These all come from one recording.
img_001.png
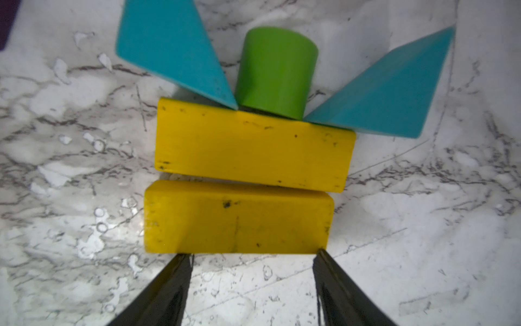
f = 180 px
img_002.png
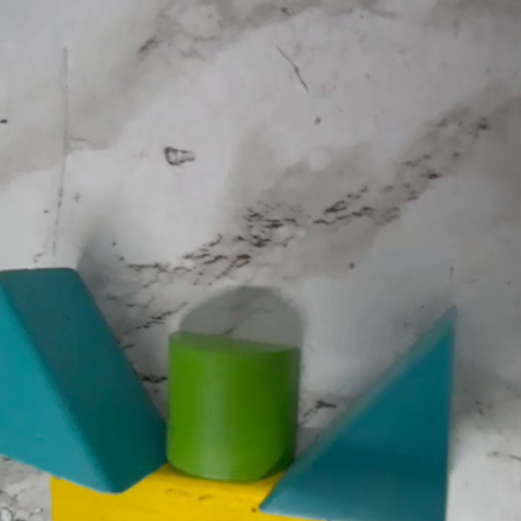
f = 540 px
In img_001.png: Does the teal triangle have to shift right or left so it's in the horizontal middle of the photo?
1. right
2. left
2

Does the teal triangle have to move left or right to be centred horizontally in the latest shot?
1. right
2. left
1

